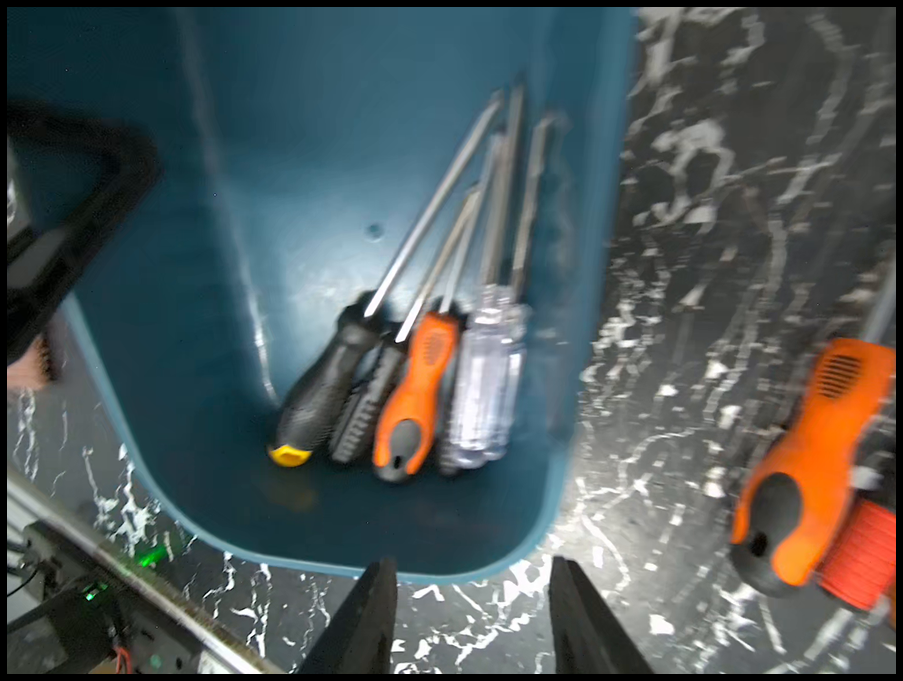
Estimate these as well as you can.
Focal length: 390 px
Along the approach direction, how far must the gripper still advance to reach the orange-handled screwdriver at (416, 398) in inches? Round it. 4
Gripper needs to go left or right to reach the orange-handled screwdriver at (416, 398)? left
